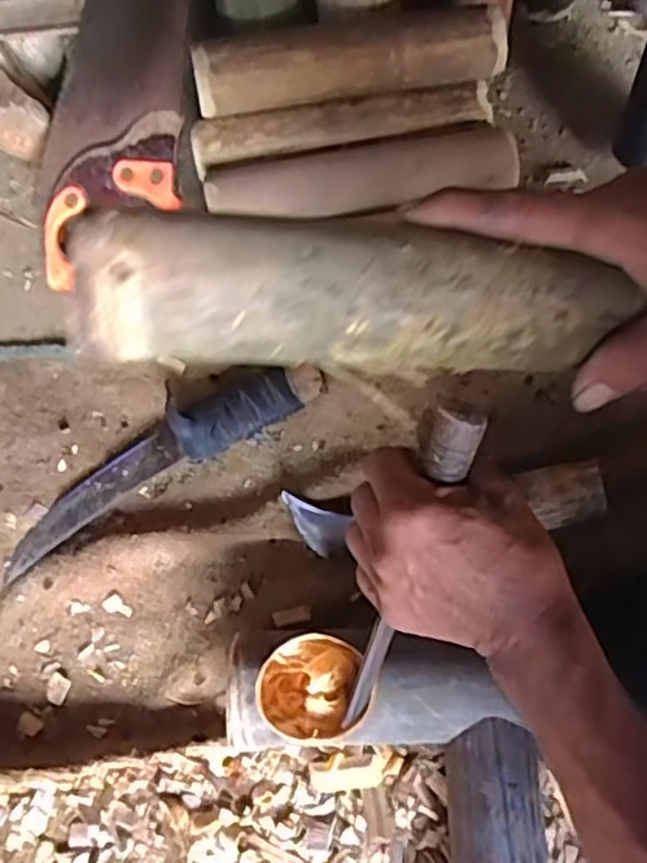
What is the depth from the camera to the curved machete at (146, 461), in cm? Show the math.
Opposite edges: (3, 573), (321, 375)
True span parallel to the image plane ≈ 30.4 cm
Span in pixels = √((321 − 3)² + (573 − 375)²) = 375 px
Focal length ≈ 740 px
Depth = focal length × true span / span in pixels = 740 × 30.4 / 375 = 60.0 cm
